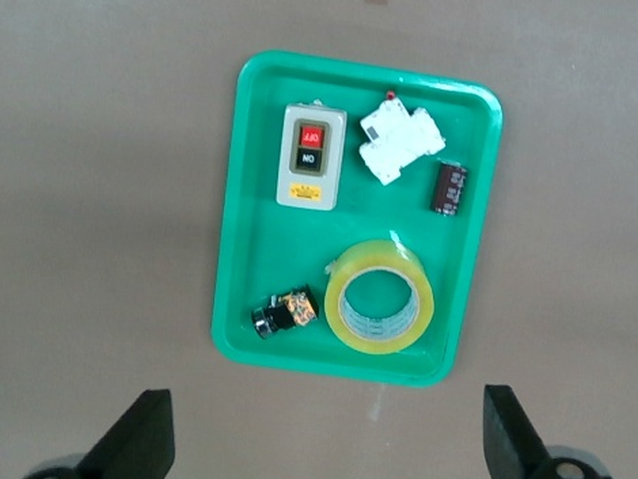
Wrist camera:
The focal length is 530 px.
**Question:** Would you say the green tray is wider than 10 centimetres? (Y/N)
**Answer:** Y

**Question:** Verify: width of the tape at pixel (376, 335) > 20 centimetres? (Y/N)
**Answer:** N

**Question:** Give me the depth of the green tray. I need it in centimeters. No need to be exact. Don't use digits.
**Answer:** Fifty-seven centimetres

